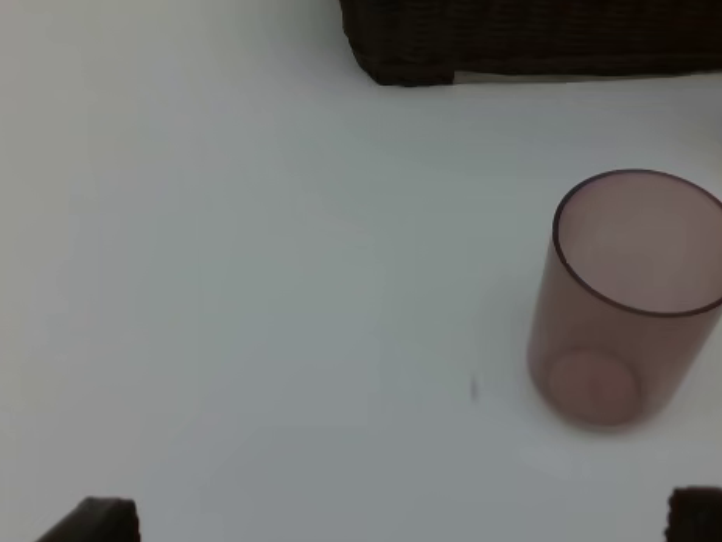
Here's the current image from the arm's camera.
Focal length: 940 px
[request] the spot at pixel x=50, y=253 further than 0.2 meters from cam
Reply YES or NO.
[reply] YES.
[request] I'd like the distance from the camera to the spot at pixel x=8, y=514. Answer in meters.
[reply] The distance from the camera to the spot at pixel x=8, y=514 is 0.38 meters.
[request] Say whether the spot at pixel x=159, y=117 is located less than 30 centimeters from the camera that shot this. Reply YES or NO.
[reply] NO.
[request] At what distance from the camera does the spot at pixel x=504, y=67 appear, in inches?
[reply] The spot at pixel x=504, y=67 is at a depth of 21 inches.
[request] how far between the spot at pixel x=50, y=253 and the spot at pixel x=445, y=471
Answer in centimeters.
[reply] The vector from the spot at pixel x=50, y=253 to the spot at pixel x=445, y=471 has a length of 22 centimeters.
